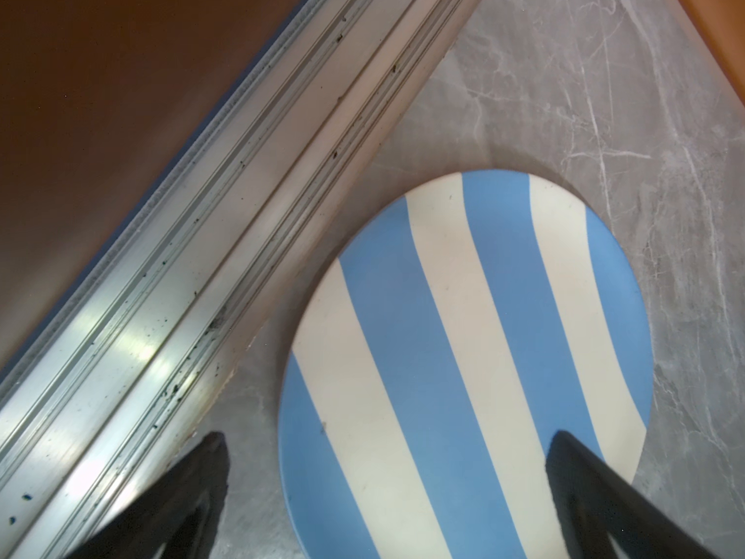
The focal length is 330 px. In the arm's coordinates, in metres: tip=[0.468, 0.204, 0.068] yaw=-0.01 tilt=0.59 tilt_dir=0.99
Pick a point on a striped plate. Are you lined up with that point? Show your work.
Striped plate: pixel (472, 339)
Going straight down, the gripper lands at: (357, 396)
Offset right in the image: about 0.057 m
Offset up in the image: about 0.018 m
Image right, in the arm's axes = (cos(yaw), sin(yaw)) = (cos(-0.01), sin(-0.01)) = (1.000, -0.010)
Image up, in the arm's axes = (-sin(yaw), cos(yaw)) = (0.010, 1.000)
Move = offset right * image right + offset up * image up = 0.057 * (1.000, -0.010) + 0.018 * (0.010, 1.000) = (0.057, 0.017) m
Target = tip + move = (0.468, 0.204) + (0.057, 0.017) = (0.525, 0.221) m
Length of the move = sqrt(0.057^2 + 0.017^2) = 0.059 m
Lined up (within 0.02 m)? 0.059 >= 0.02, so no
